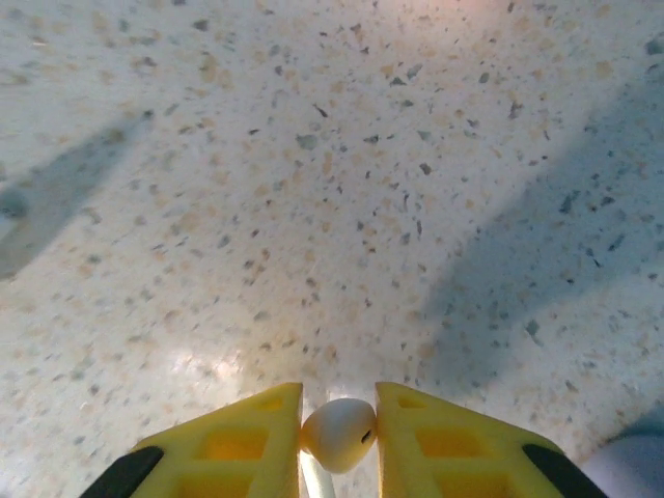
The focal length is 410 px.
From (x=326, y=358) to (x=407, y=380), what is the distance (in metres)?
0.022

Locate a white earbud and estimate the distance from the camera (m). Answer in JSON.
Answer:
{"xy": [341, 434], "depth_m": 0.084}

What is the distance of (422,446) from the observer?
2.76 inches

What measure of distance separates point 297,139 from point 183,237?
3.5cm

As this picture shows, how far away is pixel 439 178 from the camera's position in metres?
0.093

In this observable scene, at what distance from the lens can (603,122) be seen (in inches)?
3.55

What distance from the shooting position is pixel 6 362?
10.3cm

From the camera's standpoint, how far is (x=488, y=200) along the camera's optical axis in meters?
0.094

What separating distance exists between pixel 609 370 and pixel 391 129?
0.276 feet

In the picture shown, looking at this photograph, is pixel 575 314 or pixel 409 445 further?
pixel 575 314

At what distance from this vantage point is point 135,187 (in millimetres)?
93

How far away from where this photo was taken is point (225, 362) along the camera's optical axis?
103 mm

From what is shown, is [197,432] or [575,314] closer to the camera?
[197,432]

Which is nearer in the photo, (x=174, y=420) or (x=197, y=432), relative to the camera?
(x=197, y=432)

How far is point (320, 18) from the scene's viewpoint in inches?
3.35

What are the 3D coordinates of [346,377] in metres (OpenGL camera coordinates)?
(0.003, -0.032, -0.104)

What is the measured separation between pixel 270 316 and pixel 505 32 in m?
0.083

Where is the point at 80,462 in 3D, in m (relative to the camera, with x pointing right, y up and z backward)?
(-0.069, -0.057, -0.110)
